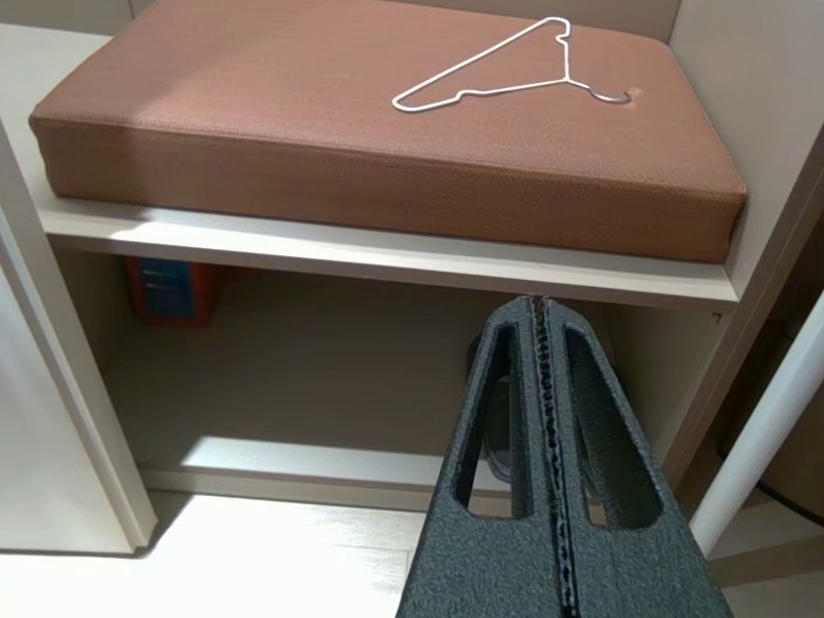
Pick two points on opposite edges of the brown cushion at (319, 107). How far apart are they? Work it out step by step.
True size ≈ 65.9 cm
Edges: (62, 81), (724, 148)
Size in the image = √((724 - 62)² + (148 - 81)²) = 665 px
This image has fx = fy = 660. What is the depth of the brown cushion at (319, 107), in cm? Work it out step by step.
Depth = focal length · true size / size in the image = 660 · 65.9 / 665 = 65.4 cm
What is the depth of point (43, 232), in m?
0.56
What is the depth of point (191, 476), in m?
0.87
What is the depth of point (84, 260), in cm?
83.8
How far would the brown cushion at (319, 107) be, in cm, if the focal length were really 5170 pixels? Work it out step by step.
Depth = focal length · true size / size in the image = 5170 · 65.9 / 665 = 512.3 cm
